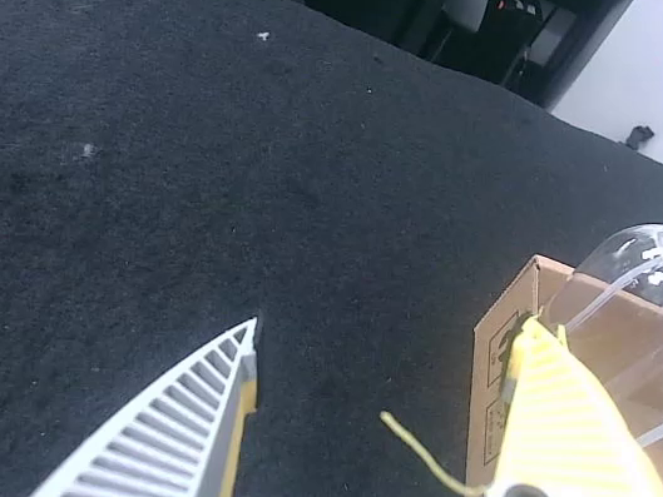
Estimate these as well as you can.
Is the distance from the camera to the spot at (485, 421) smaller than the distance from the camera to the spot at (548, 224)?
1: No 2: Yes
2
If you measured from the camera, would the spot at (638, 130) or the spot at (394, 485) be closer?
1: the spot at (638, 130) 2: the spot at (394, 485)
2
Camera distance of the spot at (341, 314)?
1: 23.9 centimeters 2: 45.6 centimeters
1
how far the spot at (485, 421) from the spot at (174, 15)
1: 29.1 centimeters 2: 57.8 centimeters
1
I'd like the distance from the camera to the spot at (174, 15).
1: 34.8 centimeters 2: 22.6 centimeters
1
